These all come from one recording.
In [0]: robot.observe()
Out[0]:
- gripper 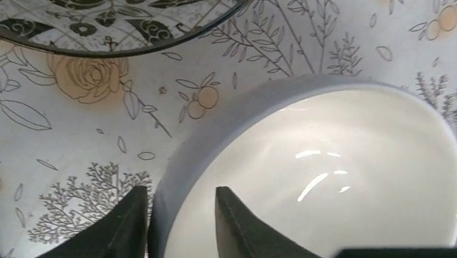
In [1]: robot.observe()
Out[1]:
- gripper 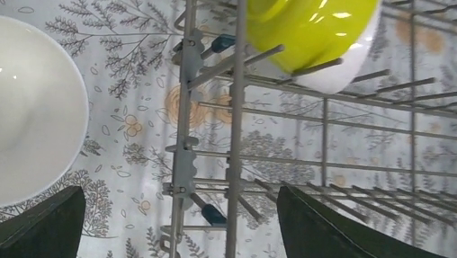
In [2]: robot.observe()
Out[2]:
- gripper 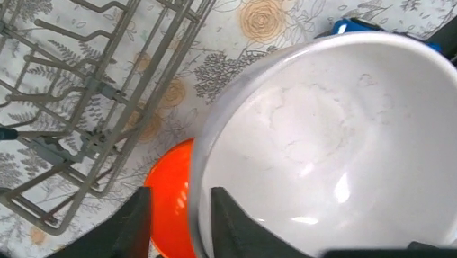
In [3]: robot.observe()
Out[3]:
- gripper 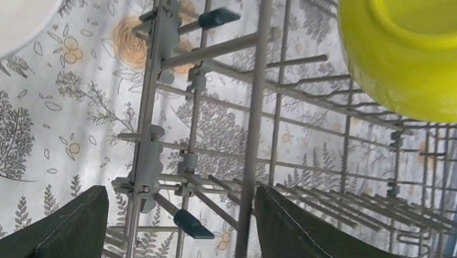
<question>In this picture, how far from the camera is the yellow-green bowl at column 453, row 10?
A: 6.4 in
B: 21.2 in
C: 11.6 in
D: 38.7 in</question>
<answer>A</answer>
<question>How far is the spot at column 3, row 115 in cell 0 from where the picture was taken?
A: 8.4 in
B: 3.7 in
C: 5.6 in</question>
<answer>C</answer>
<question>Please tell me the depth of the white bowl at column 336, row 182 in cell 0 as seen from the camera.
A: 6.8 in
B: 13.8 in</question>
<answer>A</answer>
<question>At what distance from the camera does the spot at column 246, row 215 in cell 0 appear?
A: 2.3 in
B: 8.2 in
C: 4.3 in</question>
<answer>C</answer>
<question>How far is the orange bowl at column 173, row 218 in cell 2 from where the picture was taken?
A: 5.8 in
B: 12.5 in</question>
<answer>B</answer>
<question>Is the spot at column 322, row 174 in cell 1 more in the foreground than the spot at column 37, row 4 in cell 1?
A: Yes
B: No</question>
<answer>B</answer>
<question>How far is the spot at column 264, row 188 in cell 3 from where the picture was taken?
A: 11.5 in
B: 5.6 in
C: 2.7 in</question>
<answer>B</answer>
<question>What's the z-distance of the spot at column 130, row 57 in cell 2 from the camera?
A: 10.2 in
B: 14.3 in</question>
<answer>B</answer>
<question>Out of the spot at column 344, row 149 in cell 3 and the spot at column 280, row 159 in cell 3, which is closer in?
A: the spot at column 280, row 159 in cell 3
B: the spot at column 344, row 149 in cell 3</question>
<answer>A</answer>
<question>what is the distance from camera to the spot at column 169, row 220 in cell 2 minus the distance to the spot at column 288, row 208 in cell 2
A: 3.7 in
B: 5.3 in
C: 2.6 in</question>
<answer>B</answer>
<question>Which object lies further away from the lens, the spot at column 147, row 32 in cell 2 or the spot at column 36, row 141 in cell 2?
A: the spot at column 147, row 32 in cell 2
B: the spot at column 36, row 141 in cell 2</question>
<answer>A</answer>
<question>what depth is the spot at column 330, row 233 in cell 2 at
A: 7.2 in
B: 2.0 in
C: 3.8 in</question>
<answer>A</answer>
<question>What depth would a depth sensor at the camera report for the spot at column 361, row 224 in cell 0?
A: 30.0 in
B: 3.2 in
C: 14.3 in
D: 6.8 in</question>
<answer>D</answer>
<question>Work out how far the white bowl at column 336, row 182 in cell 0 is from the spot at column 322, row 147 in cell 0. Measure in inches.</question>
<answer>0.7 in</answer>
